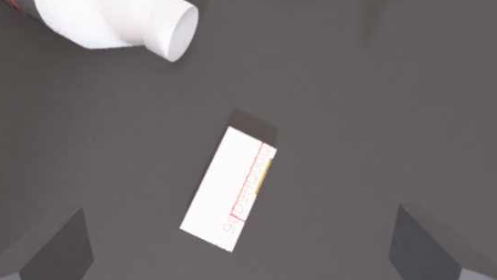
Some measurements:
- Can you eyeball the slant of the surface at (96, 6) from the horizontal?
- 49 degrees
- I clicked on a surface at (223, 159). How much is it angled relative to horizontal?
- 0 degrees
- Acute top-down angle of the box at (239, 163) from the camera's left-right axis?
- 65 degrees
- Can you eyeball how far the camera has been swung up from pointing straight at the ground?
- 9 degrees
